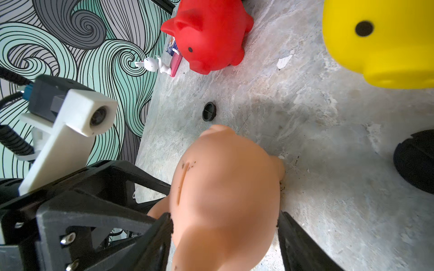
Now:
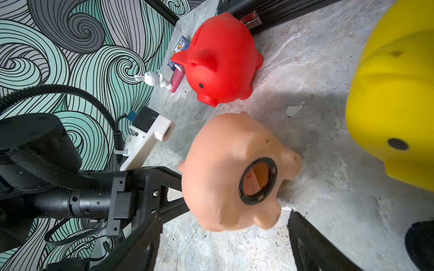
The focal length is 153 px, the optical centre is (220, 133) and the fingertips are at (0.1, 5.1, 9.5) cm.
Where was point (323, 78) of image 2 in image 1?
[311, 22]
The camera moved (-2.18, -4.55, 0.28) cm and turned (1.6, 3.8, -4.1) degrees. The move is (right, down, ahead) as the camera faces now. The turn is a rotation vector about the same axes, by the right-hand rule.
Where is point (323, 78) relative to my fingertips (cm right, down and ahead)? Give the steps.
In image 1: (311, 22)
Lens distortion: small, but non-square pixels can throw off triangulation
Estimated depth: about 18.2 cm
Right of the camera: about 12.3 cm
Down from the camera: about -6.2 cm
Offset = (right, down, depth) - fingertips = (12.3, -6.2, 18.2) - (0.1, 5.1, 9.5) = (12.2, -11.3, 8.7) cm
Between the fingers? no
